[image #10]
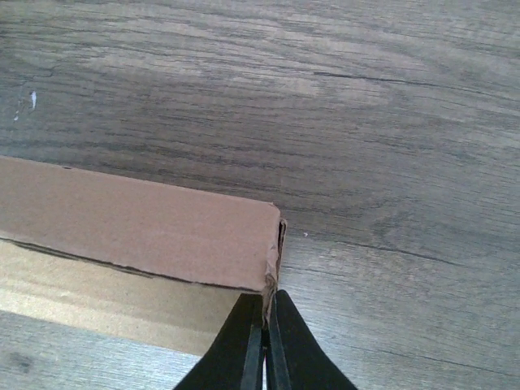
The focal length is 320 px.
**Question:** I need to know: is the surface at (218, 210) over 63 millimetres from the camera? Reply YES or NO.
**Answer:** YES.

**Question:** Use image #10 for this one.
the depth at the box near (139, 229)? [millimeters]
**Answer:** Around 97 millimetres.

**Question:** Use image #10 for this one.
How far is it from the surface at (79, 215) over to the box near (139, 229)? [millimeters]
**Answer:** It's about 23 millimetres.

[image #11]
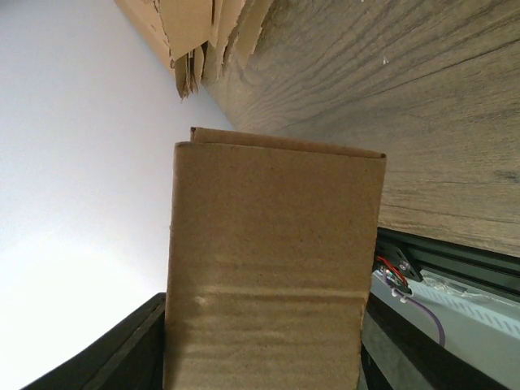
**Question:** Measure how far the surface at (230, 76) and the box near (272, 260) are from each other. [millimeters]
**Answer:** 486 millimetres or so.

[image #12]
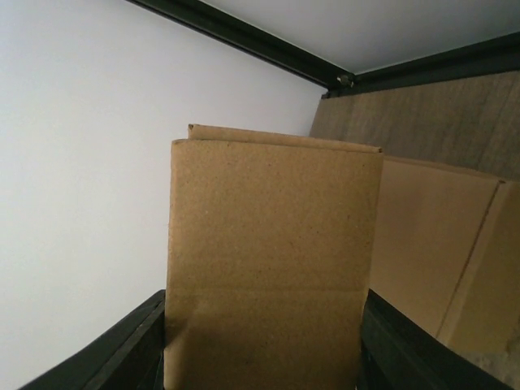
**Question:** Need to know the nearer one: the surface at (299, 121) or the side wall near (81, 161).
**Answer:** That would be the side wall near (81, 161).

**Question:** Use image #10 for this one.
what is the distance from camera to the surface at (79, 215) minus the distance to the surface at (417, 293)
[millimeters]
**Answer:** I'd say -86 millimetres.

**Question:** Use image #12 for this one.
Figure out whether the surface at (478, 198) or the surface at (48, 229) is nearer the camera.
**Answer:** The surface at (478, 198) is closer to the camera.

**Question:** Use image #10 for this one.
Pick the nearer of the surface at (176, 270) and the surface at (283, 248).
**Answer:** Closer: the surface at (176, 270)

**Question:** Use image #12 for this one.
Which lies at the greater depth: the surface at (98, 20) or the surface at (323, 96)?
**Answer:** The surface at (323, 96), by depth.

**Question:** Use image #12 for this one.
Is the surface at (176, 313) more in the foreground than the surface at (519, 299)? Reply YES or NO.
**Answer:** YES.

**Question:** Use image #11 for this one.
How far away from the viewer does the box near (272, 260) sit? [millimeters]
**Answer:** The camera is 76 millimetres from the box near (272, 260).

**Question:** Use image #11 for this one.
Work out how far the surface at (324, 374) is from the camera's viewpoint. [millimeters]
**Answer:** 80 millimetres from the camera.

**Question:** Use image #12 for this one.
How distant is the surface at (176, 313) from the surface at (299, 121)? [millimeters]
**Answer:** The distance is about 460 millimetres.

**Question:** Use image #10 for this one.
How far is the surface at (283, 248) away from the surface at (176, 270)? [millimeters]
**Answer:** Best guess: 118 millimetres.

